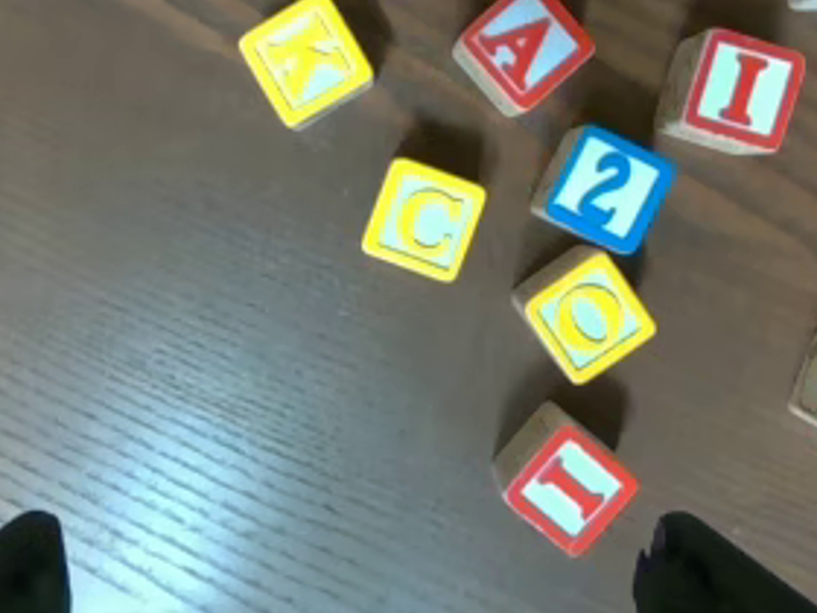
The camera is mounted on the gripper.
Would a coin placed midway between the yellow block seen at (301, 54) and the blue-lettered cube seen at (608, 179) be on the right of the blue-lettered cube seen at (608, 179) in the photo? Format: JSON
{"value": "no"}

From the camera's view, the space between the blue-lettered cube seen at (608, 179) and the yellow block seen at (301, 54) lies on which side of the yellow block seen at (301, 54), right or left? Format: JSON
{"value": "right"}

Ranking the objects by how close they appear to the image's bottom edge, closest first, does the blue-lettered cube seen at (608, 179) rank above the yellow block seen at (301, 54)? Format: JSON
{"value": "yes"}

